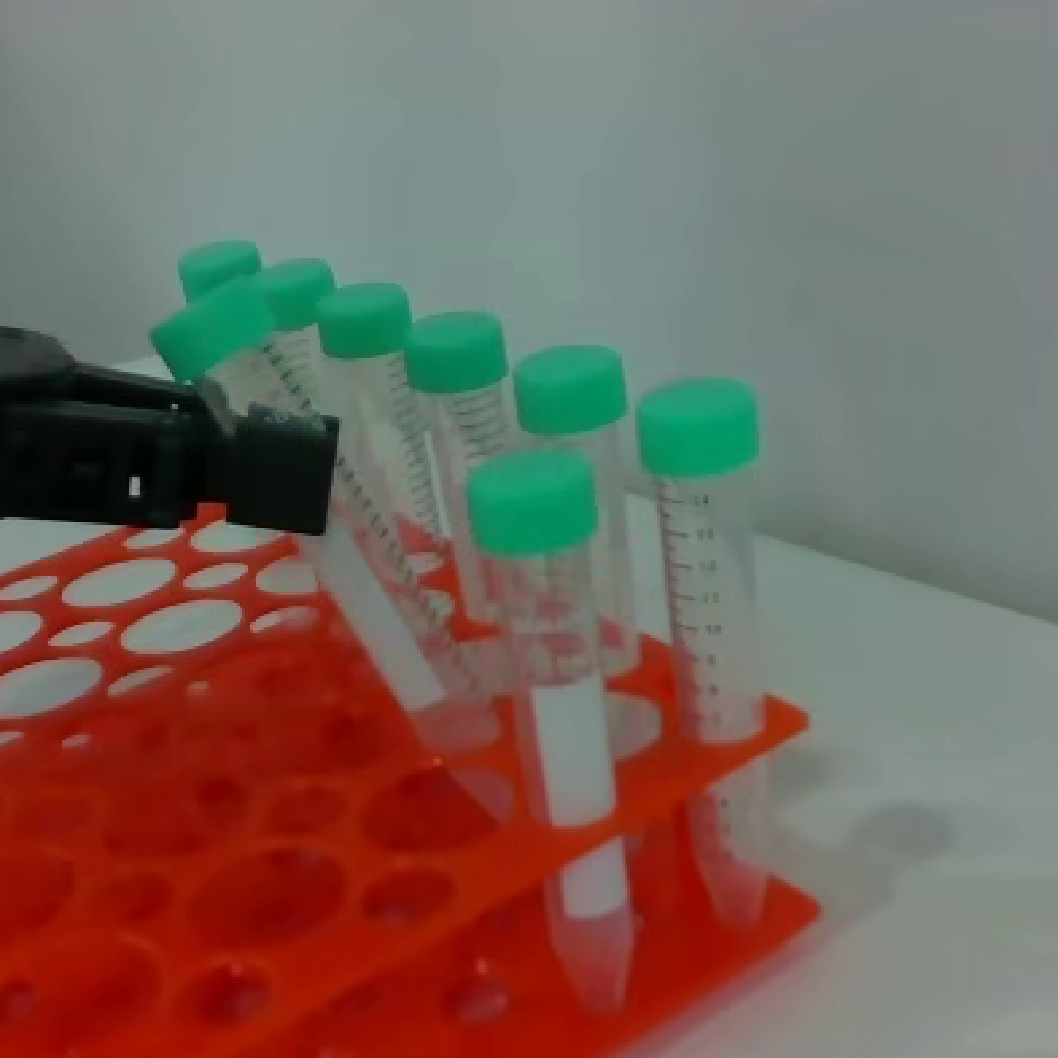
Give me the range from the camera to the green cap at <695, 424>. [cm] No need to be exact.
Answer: 27
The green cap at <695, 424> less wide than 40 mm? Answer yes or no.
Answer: yes
